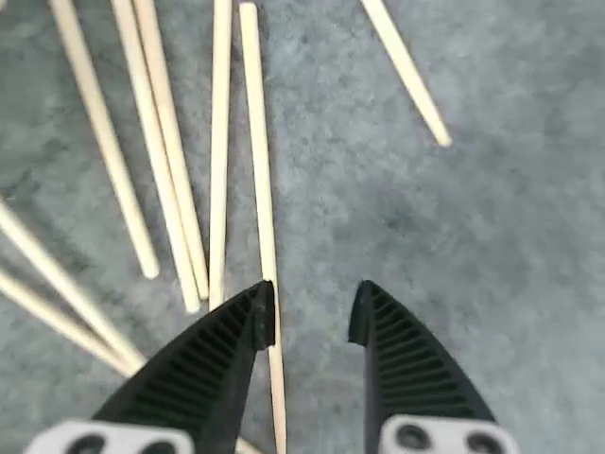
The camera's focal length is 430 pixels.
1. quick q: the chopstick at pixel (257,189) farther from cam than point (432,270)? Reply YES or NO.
NO
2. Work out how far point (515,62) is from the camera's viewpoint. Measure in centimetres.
18.0 cm
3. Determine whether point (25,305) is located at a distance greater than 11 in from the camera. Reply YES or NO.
NO
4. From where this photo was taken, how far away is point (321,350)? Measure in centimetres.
20.5 cm
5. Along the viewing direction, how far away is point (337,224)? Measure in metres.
0.187 m
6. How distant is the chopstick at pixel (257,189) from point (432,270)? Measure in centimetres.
9.1 cm
